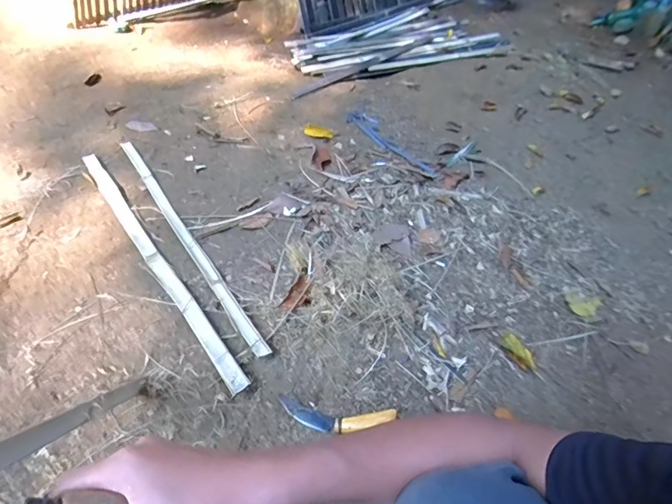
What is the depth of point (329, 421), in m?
0.775
